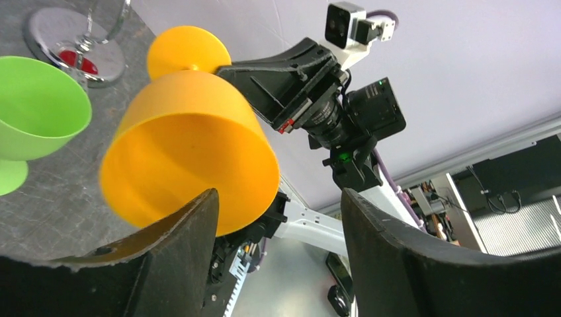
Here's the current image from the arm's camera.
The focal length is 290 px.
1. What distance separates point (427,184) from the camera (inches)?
It's roughly 36.8 inches from the lens.
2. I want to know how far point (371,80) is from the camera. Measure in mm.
667 millimeters or so.
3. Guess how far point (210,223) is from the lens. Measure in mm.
I'd estimate 126 millimeters.
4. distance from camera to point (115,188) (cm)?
That's 13.7 centimeters.
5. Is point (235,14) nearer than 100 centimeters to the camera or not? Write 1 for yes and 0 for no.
1
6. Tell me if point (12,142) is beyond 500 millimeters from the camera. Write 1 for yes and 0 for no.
0
